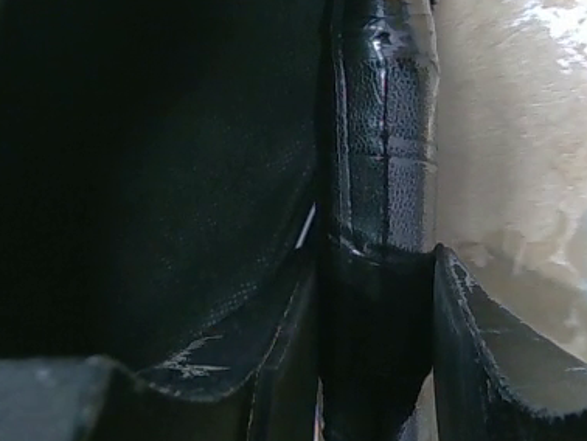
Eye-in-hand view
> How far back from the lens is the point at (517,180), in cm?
It's roughly 15.7 cm from the lens.
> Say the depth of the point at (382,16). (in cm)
Maybe 11.1 cm.
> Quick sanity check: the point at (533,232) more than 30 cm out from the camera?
no
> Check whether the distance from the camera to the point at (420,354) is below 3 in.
no
